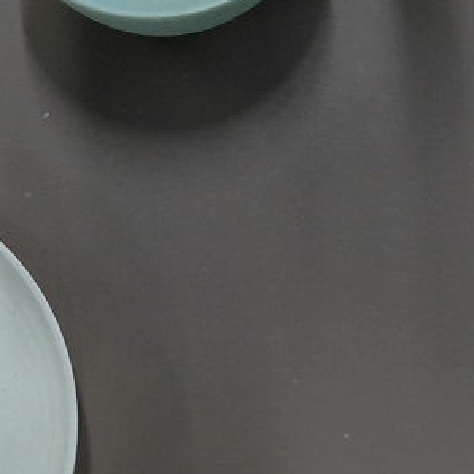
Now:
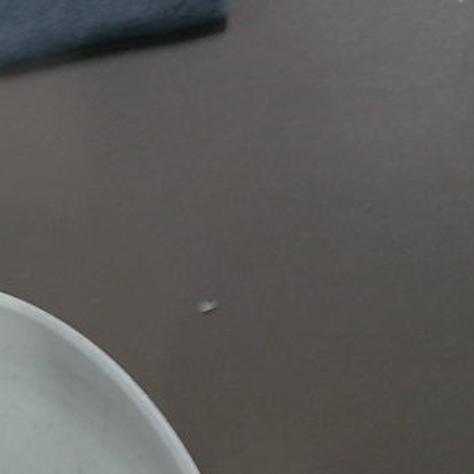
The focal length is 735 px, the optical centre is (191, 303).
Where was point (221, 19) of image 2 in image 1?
out of view
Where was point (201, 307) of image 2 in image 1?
out of view
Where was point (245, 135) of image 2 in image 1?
out of view
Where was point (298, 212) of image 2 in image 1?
out of view
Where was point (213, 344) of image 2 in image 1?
out of view
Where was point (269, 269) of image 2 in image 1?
out of view
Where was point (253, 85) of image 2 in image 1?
out of view
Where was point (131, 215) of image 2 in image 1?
out of view
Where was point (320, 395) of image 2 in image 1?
out of view
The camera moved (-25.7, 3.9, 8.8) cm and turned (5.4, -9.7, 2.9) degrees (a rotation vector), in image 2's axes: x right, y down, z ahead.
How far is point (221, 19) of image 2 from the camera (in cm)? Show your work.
Match in image 1: out of view, so can't triangulate
Depth by eye ≈ 31.8 cm
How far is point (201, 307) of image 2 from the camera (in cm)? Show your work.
Match in image 1: out of view, so can't triangulate
Depth by eye ≈ 30.1 cm
